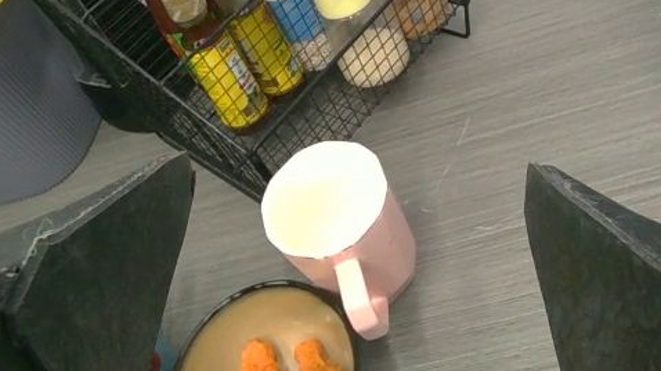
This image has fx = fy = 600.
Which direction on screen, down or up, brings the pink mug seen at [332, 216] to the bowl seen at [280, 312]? Down.
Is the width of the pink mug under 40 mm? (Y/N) N.
